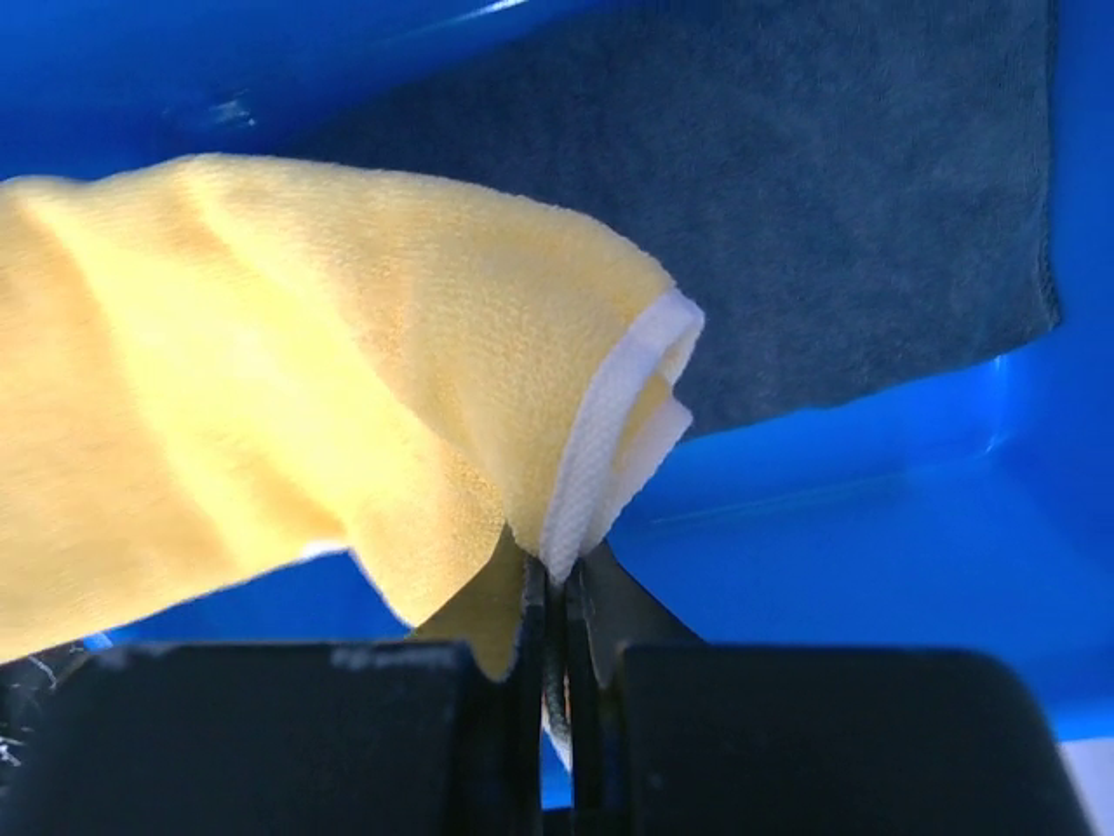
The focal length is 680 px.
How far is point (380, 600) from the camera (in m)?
0.33
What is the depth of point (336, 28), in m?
0.23
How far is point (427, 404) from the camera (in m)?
0.14
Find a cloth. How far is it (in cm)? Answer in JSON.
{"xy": [829, 166], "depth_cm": 24.3}
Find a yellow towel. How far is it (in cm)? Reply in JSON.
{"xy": [268, 357], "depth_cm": 18.1}
